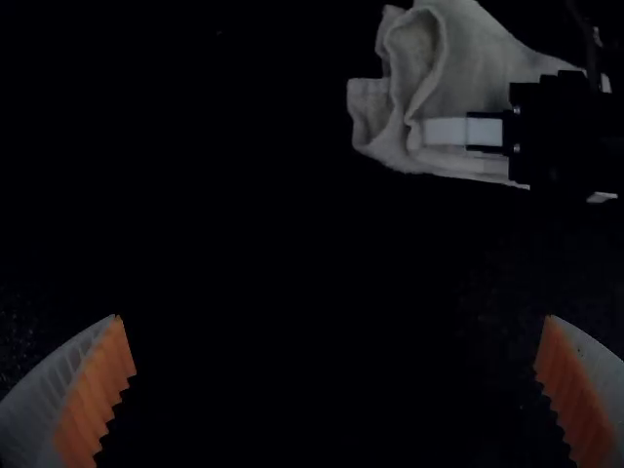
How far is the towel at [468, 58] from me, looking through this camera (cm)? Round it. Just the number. 33
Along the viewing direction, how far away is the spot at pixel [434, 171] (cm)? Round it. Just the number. 33
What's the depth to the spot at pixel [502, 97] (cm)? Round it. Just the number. 34
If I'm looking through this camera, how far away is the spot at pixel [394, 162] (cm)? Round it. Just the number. 33
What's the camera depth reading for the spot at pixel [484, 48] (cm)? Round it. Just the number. 34
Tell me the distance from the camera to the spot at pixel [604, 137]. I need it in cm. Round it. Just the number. 24
